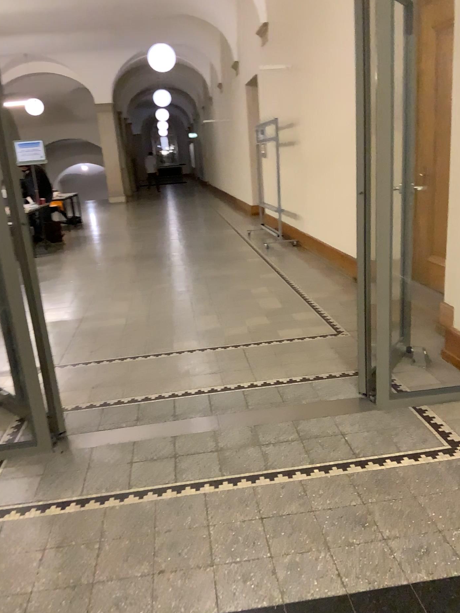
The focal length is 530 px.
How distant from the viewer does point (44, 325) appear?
8.42ft

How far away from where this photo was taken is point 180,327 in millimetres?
4266

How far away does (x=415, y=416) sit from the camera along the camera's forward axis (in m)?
2.60

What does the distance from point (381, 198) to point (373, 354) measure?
2.55 ft

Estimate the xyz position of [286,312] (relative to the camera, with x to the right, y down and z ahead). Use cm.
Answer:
(48, 5, 441)

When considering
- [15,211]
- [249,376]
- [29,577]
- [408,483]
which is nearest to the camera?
[29,577]

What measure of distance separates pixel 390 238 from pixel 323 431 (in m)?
0.98

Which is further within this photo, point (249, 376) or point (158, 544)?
point (249, 376)

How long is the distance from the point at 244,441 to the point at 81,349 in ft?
6.17

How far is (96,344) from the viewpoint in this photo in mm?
4043

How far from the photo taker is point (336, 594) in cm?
163

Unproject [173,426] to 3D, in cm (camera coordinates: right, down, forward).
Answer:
(-29, 62, 272)

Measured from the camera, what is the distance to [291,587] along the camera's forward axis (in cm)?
168

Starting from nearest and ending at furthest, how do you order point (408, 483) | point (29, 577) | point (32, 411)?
1. point (29, 577)
2. point (408, 483)
3. point (32, 411)

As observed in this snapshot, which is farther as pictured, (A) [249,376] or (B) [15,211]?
(A) [249,376]

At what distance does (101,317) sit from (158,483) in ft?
8.79

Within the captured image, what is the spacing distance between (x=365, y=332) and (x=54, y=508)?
165 centimetres

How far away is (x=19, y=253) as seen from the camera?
245 centimetres

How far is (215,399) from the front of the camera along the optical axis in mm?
2997

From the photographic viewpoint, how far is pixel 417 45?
4272 mm

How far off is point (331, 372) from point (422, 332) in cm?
84

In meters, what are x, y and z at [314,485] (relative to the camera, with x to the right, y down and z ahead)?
(0.34, 0.74, 2.16)

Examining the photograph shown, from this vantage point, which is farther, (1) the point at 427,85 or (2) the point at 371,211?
(1) the point at 427,85
